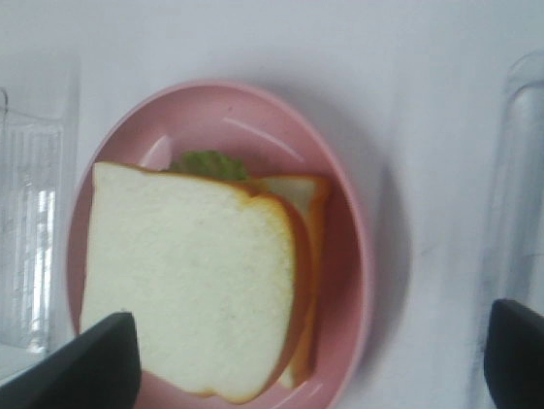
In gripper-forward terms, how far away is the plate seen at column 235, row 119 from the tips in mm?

176 millimetres

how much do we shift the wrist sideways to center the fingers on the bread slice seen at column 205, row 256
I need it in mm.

left 47 millimetres

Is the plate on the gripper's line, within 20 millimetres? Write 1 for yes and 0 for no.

0

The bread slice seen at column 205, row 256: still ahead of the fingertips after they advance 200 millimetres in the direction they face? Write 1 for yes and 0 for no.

0

